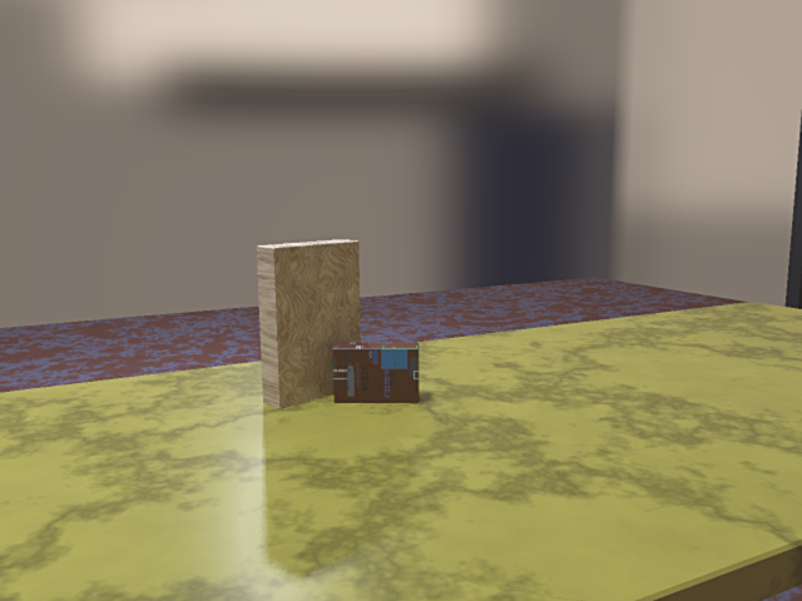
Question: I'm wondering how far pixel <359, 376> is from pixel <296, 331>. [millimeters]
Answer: 74

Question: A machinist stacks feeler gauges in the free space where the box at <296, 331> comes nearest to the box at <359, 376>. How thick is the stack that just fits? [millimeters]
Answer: 5

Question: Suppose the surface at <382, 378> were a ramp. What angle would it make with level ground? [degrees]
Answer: 90

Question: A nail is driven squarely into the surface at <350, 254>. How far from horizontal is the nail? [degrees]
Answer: 0

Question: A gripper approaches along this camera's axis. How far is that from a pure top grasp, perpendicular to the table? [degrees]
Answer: 81

